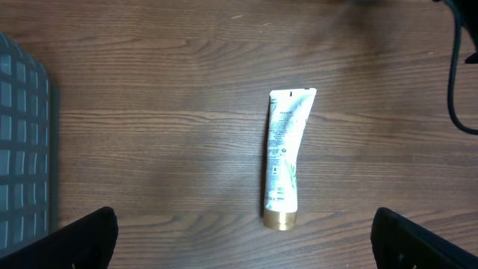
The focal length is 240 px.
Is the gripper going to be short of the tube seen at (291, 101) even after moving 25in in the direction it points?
Nope
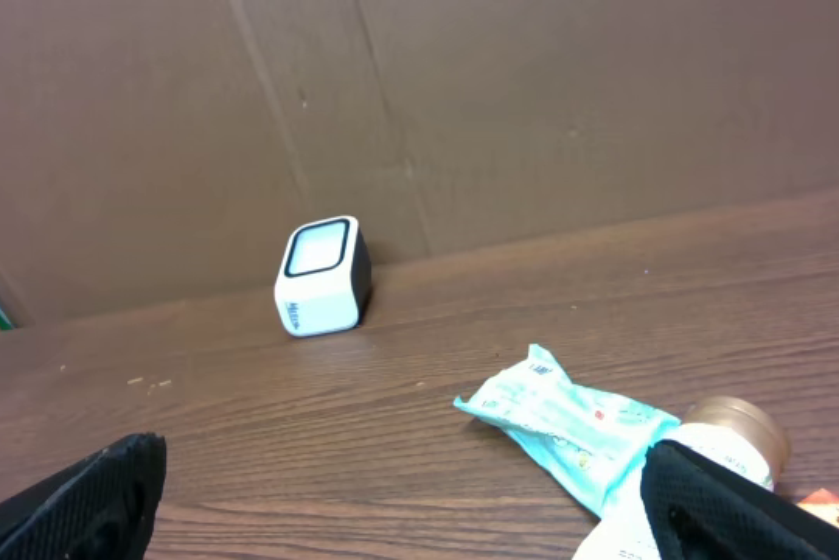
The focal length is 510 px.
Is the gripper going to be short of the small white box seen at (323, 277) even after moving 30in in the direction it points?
Nope
